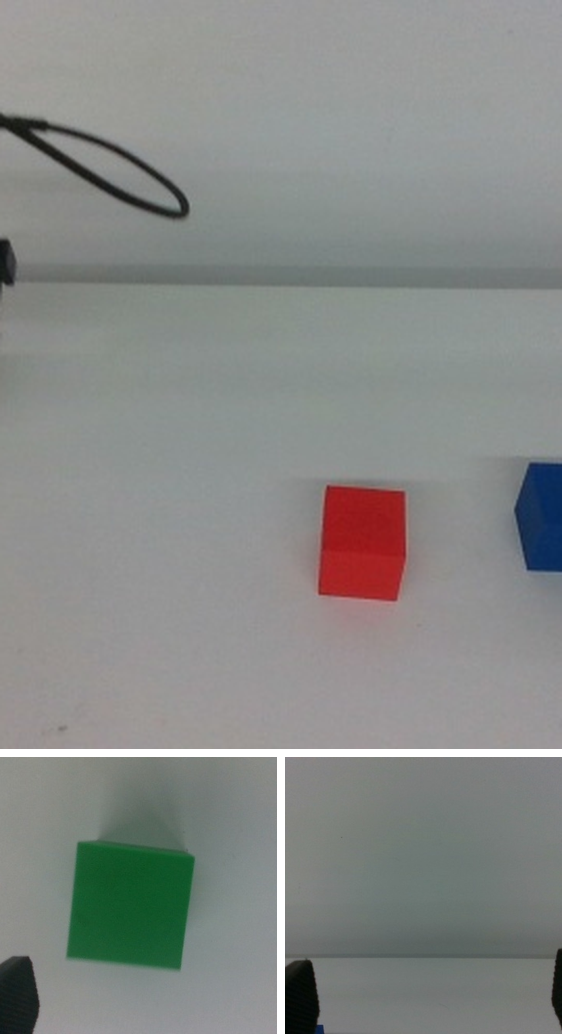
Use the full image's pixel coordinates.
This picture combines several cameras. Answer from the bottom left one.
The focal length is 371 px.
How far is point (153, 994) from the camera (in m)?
0.22
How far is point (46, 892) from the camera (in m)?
0.21
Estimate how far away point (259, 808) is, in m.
0.20
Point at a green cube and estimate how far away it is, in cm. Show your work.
Position in the image: (130, 905)
Edge pixels: (73, 897), (188, 911)
Apparent size = √((188 - 73)² + (911 - 897)²) = 116 px
Actual size ≈ 4.9 cm
Depth = focal length · actual size / apparent size = 371 · 4.9 / 116 = 15.7 cm
